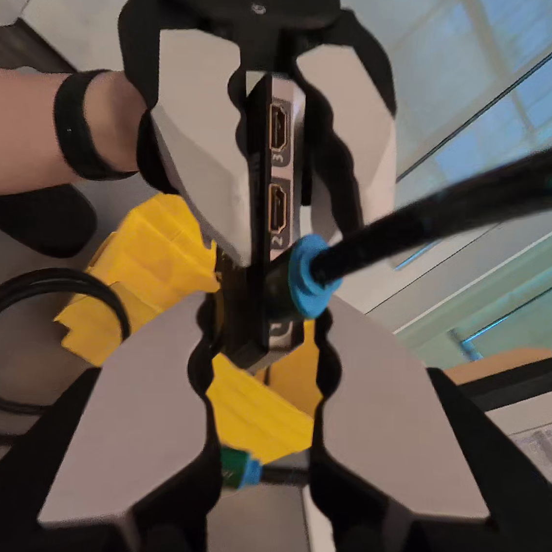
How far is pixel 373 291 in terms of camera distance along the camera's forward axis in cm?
374.5

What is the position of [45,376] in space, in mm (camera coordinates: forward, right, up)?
(309, -188, -84)

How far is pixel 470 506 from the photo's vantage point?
0.060 metres

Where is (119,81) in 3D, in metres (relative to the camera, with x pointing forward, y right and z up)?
(0.245, -0.093, 0.112)

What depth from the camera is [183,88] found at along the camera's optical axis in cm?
12.4

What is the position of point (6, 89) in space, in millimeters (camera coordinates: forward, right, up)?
(274, -180, 121)

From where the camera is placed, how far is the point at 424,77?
2.885m

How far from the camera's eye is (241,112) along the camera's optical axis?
0.121m

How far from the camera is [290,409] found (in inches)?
14.71

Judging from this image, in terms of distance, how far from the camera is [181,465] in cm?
6.7

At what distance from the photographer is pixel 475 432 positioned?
0.074 meters

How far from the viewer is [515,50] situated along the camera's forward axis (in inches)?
112.36
